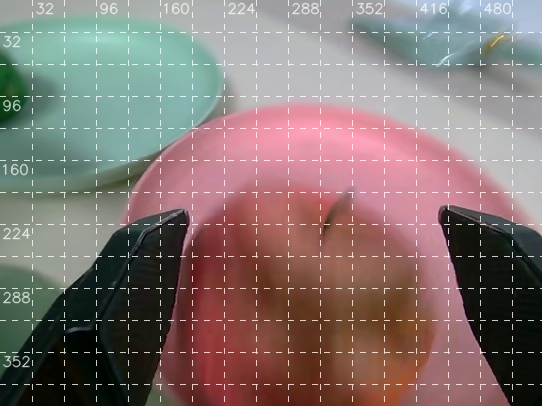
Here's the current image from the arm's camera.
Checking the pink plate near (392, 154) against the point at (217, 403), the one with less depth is the point at (217, 403).
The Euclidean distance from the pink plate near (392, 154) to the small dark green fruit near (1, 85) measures 24.8 cm.
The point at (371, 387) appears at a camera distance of 10.9 cm.
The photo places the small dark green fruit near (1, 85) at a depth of 22.3 cm.
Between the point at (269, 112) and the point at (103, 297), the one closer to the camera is the point at (103, 297).
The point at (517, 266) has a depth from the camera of 6.9 cm.
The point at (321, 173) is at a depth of 22.3 cm.
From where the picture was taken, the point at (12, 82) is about 23.0 cm away.
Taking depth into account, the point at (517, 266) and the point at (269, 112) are 19.0 cm apart.
